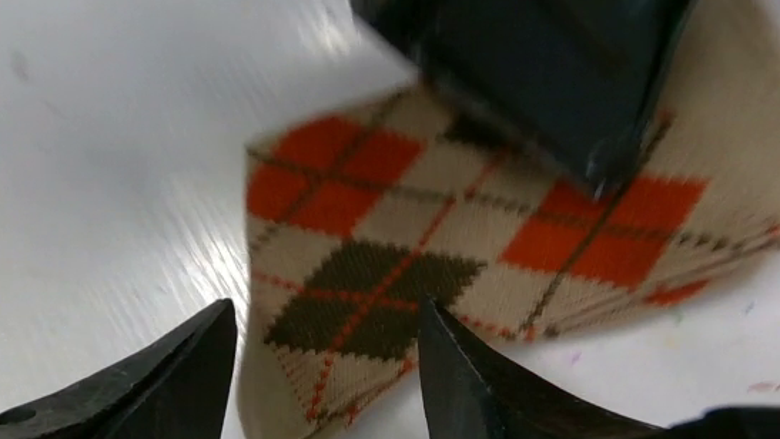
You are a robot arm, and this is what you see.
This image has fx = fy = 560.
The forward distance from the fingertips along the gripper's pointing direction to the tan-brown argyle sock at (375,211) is 3 cm.
